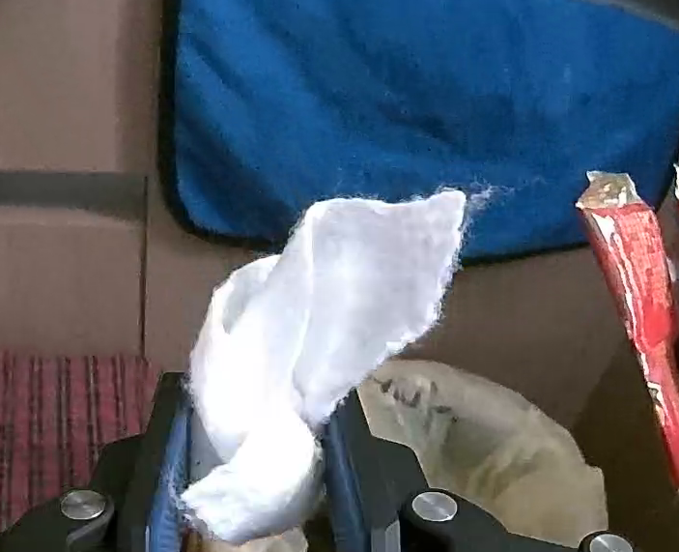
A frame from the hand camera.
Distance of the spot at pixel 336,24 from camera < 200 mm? No.
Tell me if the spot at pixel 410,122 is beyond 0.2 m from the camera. Yes.
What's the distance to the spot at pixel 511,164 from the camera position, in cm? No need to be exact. Seen from the camera, the spot at pixel 511,164 lies at a depth of 34 cm.
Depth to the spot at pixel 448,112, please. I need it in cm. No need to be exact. In this image, the depth of the spot at pixel 448,112 is roughly 31 cm.
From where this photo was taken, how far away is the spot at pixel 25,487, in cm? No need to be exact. The estimated depth of the spot at pixel 25,487 from the camera is 26 cm.
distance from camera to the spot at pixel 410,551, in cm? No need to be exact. The range from the camera to the spot at pixel 410,551 is 8 cm.
